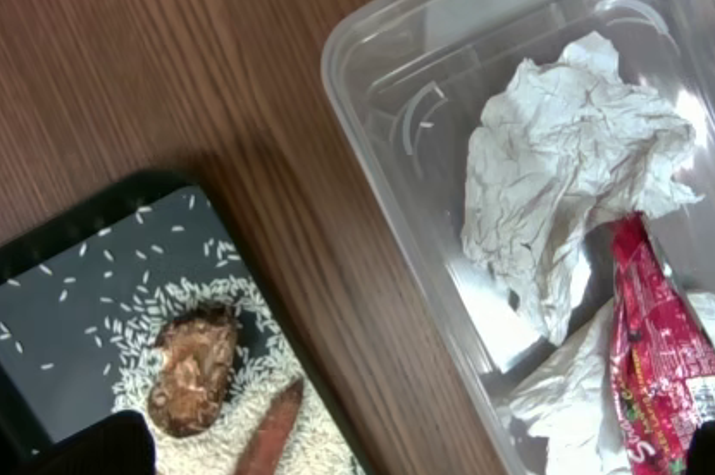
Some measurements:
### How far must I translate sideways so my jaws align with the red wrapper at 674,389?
Right: 12.3 centimeters

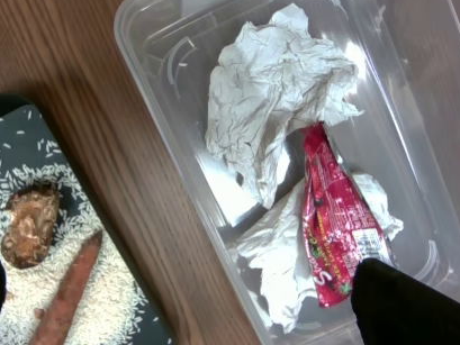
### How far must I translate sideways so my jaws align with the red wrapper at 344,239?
Right: 12.3 centimeters

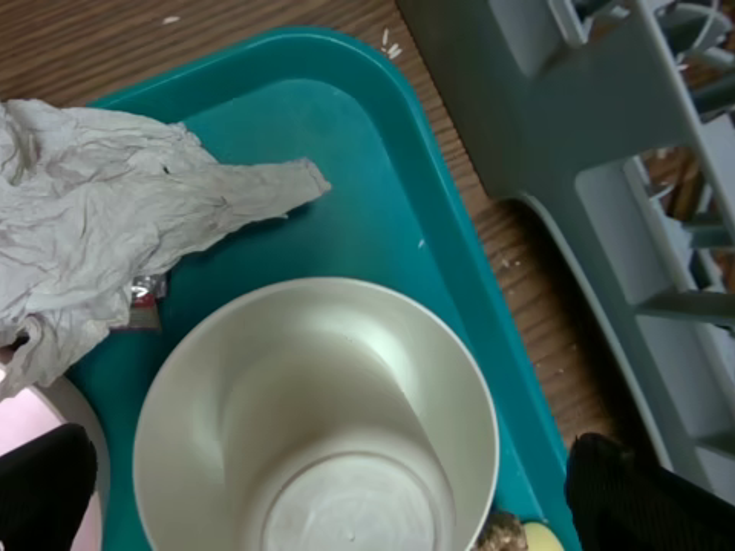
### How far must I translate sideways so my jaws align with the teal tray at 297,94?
Left: 1.3 centimeters

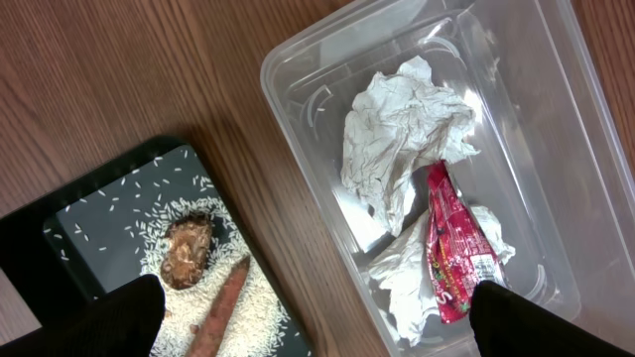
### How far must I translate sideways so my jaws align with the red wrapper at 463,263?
Right: 12.3 centimeters

